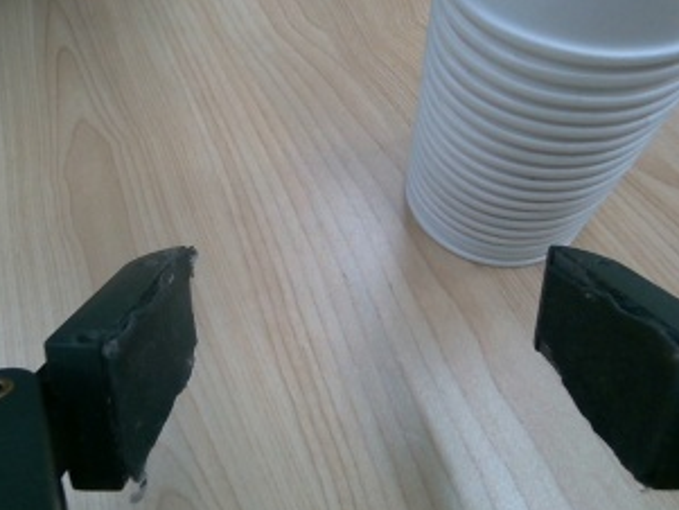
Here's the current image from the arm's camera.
[request] Given the surface at (64, 393) and the surface at (519, 50), return the one closer to the camera.
[reply] the surface at (64, 393)
[request] camera to the surface at (490, 472) distance pls
(Unit: centimeters)
[reply] 15.2 cm
[request] does the surface at (312, 224) sit closer to the lens than the surface at (427, 493) does
Write 1 for yes and 0 for no.
[reply] 0
[request] Estimate the distance from the camera to the surface at (269, 484). (Unit: centimeters)
[reply] 15.2 cm
